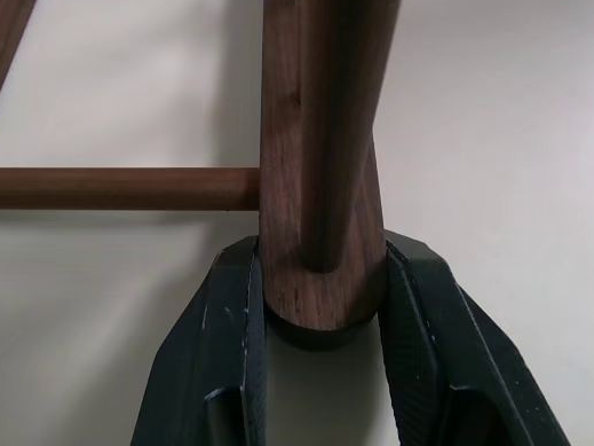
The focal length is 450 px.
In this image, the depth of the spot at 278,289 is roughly 8.5 cm.
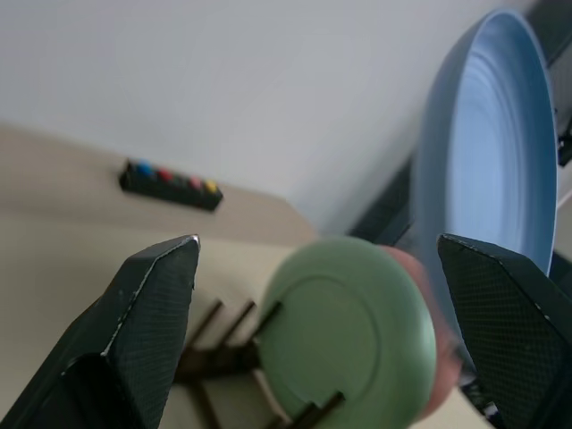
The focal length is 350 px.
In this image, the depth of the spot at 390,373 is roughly 23.9 cm.
